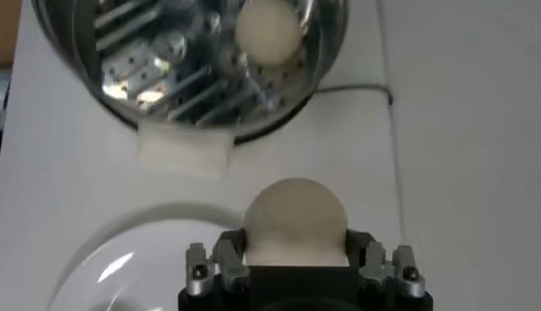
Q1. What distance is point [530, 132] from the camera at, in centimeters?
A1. 61.0 cm

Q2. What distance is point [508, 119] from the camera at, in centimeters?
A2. 60.7 cm

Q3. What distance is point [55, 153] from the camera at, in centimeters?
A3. 45.9 cm

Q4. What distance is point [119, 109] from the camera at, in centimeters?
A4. 27.5 cm

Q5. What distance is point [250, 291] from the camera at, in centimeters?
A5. 14.8 cm

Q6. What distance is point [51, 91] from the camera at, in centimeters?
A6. 47.6 cm

